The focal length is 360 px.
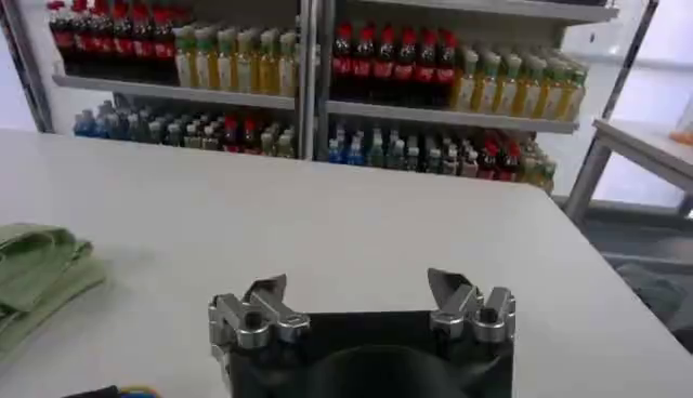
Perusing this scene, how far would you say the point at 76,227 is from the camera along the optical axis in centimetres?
39.8

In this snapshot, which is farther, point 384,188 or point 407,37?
point 407,37

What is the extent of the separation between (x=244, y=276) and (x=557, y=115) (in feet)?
4.24

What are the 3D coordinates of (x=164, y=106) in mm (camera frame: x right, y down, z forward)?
(-801, -427, 1527)

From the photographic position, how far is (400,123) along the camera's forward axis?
1.51 meters

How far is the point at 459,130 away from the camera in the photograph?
1.50 metres

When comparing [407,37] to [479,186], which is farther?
[407,37]

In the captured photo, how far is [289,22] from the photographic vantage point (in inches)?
56.43

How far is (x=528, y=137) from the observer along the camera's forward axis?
1.52 metres

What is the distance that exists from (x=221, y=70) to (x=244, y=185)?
912 millimetres

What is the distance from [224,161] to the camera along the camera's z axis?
583 millimetres

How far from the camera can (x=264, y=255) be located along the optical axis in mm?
384

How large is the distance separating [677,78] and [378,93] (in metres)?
1.57

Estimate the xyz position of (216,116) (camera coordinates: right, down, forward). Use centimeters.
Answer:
(-56.8, -37.8, 150.6)

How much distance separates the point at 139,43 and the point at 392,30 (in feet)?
2.87

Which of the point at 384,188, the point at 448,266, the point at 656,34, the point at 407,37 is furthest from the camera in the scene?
the point at 656,34

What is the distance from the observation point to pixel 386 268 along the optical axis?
0.38 meters

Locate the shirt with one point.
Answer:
[38,270]
